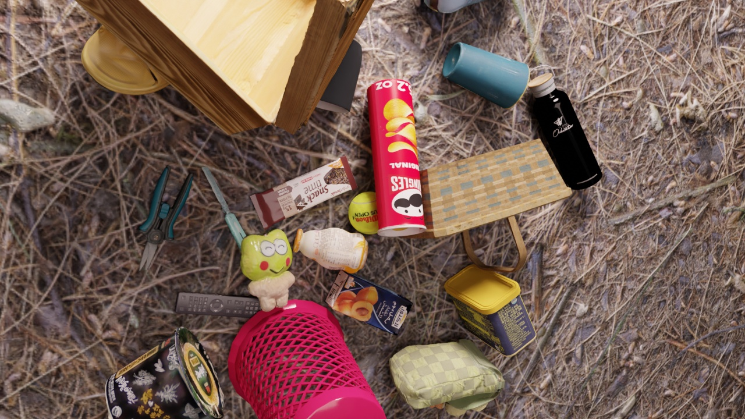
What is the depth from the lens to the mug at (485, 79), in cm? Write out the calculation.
Opposite edges: (443, 62), (525, 89)
True span across the line of sight ≈ 13.8 cm
Span in pixels = sqrt((525 - 443)^2 + (89 - 62)^2) = 86 px
Focal length ≈ 530 px
Distance from the camera = focal length * true span / span in pixels = 530 * 13.8 / 86 = 85.0 cm
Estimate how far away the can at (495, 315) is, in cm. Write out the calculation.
Opposite edges: (469, 265), (514, 354)
True span across the line of sight ≈ 16.7 cm
Span in pixels = sqrt((514 - 469)^2 + (354 - 265)^2) = 100 px
Distance from the camera = focal length * true span / span in pixels = 530 * 16.7 / 100 = 88.5 cm
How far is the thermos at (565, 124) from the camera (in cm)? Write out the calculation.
Opposite edges: (537, 77), (586, 188)
True span across the line of sight ≈ 21.3 cm
Span in pixels = sqrt((586 - 537)^2 + (188 - 77)^2) = 121 px
Distance from the camera = focal length * true span / span in pixels = 530 * 21.3 / 121 = 93.3 cm
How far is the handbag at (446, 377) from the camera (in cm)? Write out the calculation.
Opposite edges: (392, 377), (503, 378)
True span across the line of sight ≈ 18.7 cm
Span in pixels = sqrt((503 - 392)^2 + (378 - 377)^2) = 111 px
Distance from the camera = focal length * true span / span in pixels = 530 * 18.7 / 111 = 89.3 cm
